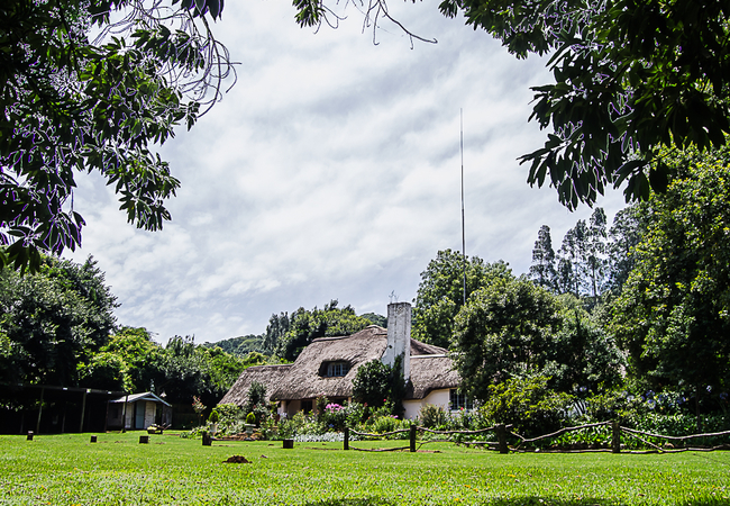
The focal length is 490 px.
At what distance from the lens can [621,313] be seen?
61.1 feet

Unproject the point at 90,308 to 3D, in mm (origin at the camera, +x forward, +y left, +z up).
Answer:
(35875, 20072, -4064)

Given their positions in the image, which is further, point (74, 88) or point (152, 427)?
point (152, 427)

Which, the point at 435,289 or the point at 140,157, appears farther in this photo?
the point at 435,289

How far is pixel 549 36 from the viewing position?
544cm

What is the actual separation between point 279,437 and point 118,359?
16.0m

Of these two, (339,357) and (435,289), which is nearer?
(339,357)

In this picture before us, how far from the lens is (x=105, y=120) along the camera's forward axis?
15.0ft

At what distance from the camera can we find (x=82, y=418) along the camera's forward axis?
27.9m

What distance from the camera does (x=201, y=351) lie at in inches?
2058

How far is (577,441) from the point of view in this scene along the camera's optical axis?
14383 mm

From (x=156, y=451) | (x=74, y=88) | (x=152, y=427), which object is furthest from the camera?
(x=152, y=427)

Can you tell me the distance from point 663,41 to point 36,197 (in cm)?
486

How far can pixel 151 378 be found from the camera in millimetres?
39688

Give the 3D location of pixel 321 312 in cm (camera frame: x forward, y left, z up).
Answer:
(5475, 482, -658)

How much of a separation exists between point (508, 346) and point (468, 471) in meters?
13.3

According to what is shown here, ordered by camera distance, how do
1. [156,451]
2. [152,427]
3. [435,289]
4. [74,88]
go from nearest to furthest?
[74,88] → [156,451] → [152,427] → [435,289]

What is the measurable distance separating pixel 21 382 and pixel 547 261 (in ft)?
199

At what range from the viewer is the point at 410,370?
101ft

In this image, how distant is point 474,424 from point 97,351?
31.8 m

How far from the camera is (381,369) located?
29375 millimetres

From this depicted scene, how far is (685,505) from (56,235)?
21.1 ft

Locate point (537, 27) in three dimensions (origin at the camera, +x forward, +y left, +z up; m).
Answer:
(5.32, -1.87, 2.44)
